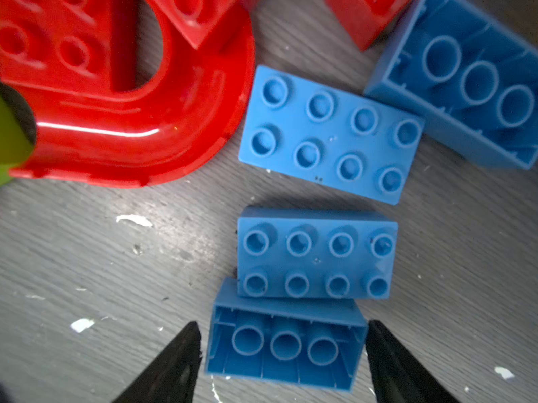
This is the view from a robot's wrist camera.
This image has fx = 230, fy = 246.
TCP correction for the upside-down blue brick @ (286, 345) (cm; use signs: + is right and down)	[+0.1, +0.7]
